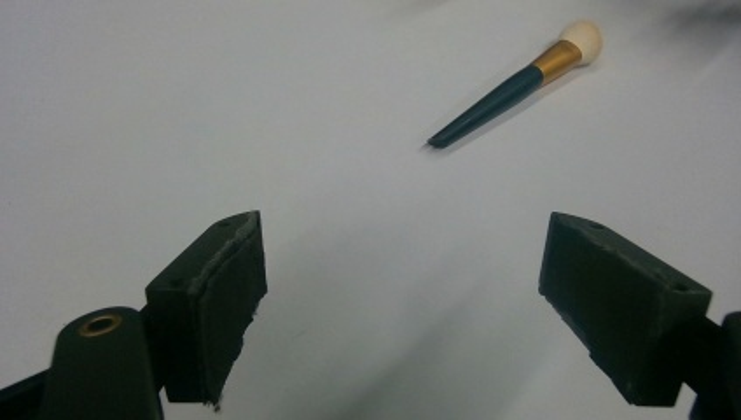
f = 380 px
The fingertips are 6.5 centimeters off the table.
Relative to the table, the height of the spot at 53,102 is 0.0 centimeters.
